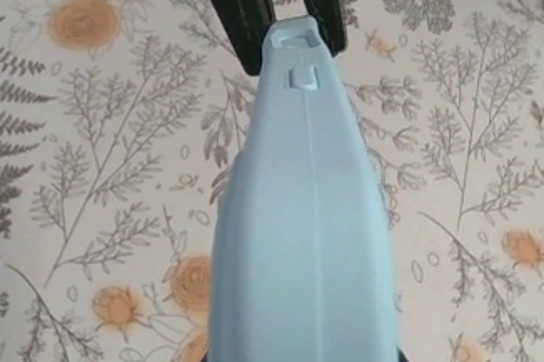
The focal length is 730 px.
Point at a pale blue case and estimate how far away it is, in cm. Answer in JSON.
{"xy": [302, 341], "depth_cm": 6.3}
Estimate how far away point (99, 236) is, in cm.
35.0
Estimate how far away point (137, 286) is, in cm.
33.8
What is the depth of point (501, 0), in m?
0.471
